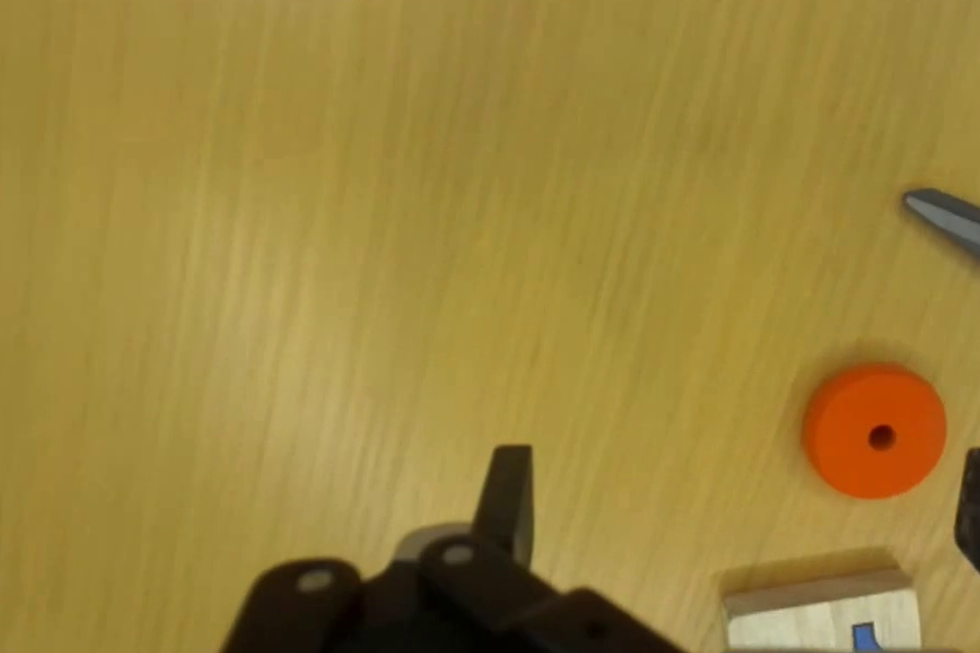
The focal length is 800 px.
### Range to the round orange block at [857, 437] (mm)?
Close to 210 mm.

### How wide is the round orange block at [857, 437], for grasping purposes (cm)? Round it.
4 cm

